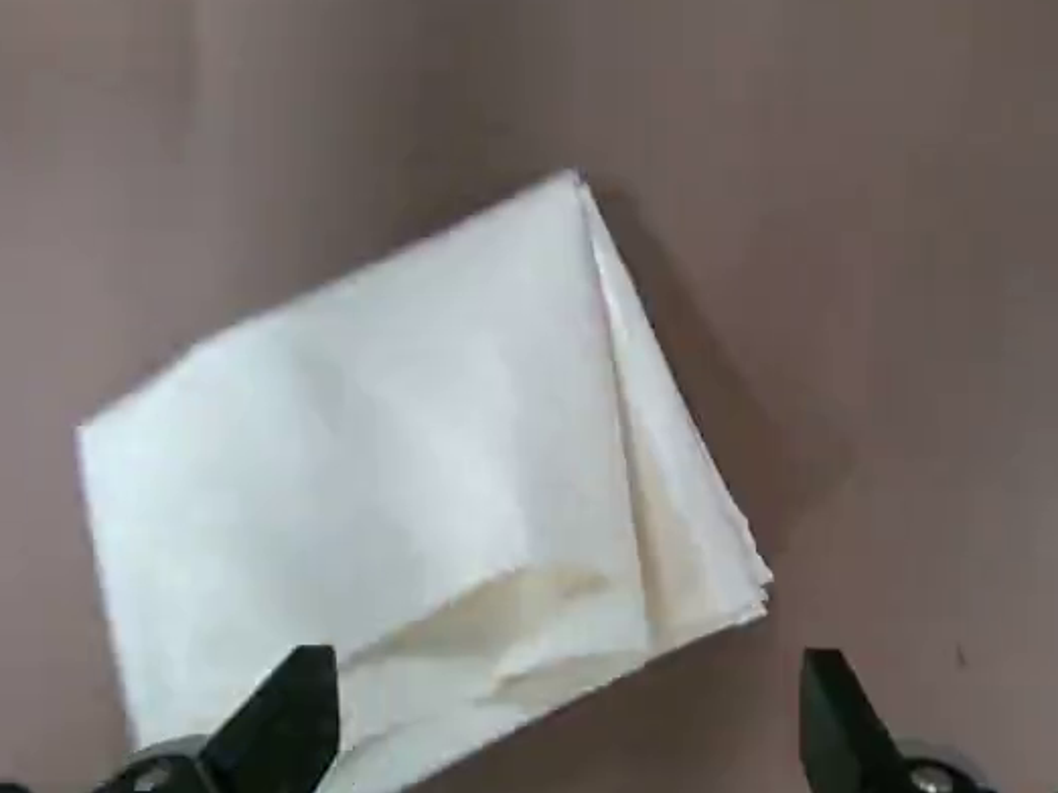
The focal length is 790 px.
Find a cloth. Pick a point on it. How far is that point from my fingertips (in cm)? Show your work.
Where the fingertips would meet: at (574, 660), depth ≈ 15.6 cm
Cloth: at (410, 495), depth ≈ 29.6 cm
Ahead = object depth − fingertip depth = 29.6 − 15.6 = 14.0 cm
Right of the fingertips ≈ -6.9 cm
Down from the fingertips ≈ -1.6 cm
Straight-line distance = √(ahead² + right² + down²) = √(14.0² + (-6.9)² + (-1.6)²) = 15.7 cm
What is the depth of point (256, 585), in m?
0.304
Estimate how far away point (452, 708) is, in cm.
31.2
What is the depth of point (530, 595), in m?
0.294
